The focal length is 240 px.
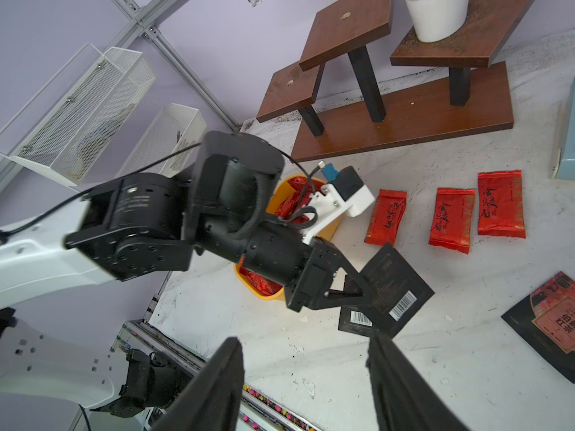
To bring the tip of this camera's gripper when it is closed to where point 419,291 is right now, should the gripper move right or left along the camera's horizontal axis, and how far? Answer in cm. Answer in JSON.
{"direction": "right", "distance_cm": 15.0}

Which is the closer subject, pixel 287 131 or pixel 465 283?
pixel 465 283

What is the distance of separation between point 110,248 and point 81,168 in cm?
48.9

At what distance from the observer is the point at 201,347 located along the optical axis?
0.557 m

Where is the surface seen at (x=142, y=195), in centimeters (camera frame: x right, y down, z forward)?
(-12.3, -1.7, 21.7)

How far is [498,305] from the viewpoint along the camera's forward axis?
11.98 inches

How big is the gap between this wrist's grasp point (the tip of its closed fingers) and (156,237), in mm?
159

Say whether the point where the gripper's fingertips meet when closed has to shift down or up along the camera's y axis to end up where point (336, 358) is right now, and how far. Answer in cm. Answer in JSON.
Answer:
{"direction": "down", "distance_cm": 16.4}

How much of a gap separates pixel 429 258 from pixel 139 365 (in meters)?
0.547

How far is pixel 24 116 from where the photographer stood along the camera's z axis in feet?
1.870

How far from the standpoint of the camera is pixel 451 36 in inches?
13.18

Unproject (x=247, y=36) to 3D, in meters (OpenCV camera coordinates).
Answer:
(-0.106, -0.453, 0.655)

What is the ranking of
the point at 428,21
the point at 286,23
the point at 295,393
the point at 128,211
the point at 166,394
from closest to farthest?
the point at 128,211 → the point at 428,21 → the point at 295,393 → the point at 166,394 → the point at 286,23

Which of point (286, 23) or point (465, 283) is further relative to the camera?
point (286, 23)

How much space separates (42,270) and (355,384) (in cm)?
38.4

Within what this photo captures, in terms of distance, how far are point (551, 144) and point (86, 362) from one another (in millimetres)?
775

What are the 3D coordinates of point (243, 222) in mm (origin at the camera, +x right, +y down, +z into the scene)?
(-39, 5, 225)

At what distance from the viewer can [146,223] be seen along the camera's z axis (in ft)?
0.652

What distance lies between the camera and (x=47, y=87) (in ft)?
1.951

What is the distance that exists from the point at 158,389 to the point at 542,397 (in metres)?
0.594

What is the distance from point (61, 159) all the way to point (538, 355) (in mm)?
825

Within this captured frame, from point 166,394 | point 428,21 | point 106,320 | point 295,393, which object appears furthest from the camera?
point 106,320

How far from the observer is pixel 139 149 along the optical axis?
2.362ft

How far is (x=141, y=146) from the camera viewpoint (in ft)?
2.375

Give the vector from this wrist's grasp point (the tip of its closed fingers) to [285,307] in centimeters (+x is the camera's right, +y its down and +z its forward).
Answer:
(-0.9, 12.0, 38.4)

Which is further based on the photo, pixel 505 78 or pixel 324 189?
pixel 505 78

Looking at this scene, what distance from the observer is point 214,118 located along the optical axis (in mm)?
937
